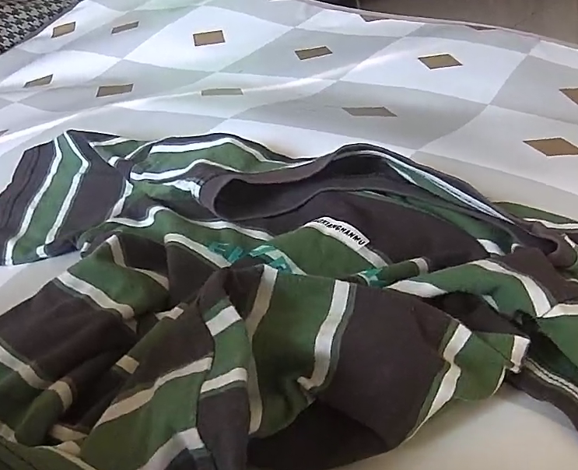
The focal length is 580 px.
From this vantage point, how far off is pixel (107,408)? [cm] about 22.6 cm
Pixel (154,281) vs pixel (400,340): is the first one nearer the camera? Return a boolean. false
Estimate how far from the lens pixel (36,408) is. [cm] about 22.4 cm
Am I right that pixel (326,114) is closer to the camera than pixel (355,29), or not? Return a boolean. true
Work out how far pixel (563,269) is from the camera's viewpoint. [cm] about 27.0 cm
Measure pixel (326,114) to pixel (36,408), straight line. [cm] about 36.7 cm
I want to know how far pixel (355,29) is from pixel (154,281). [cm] about 65.4 cm
